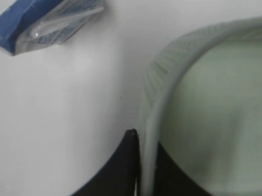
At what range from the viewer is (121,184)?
71mm

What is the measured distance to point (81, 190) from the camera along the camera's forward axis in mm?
69

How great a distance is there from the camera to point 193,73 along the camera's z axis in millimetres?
176

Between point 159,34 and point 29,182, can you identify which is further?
point 29,182

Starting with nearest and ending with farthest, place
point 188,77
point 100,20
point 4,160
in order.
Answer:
point 188,77
point 100,20
point 4,160

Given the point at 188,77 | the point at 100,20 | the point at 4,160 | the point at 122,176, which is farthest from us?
the point at 4,160

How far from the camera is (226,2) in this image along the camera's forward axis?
215mm

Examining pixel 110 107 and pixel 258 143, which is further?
pixel 110 107

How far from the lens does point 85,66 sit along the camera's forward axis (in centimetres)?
22.1

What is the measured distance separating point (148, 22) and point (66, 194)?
0.214 metres

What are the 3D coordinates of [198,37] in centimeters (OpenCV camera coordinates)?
(6.4, -5.7, 20.2)

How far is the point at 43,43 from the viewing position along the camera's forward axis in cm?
15.4

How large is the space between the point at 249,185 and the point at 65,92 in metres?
0.197

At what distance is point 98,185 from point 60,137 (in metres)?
0.182

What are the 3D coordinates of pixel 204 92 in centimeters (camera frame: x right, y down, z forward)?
(6.1, -0.4, 17.9)

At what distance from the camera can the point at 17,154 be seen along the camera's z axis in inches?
9.47

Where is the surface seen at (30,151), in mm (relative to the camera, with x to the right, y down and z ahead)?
(-108, 58, 241)

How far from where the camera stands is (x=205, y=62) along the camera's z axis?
176 mm

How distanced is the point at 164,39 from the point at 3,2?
0.499 ft

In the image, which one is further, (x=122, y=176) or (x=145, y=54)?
(x=145, y=54)

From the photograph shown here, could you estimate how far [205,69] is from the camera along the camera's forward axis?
0.579ft

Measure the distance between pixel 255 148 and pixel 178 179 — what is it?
15.3 centimetres

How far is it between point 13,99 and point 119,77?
0.356 feet
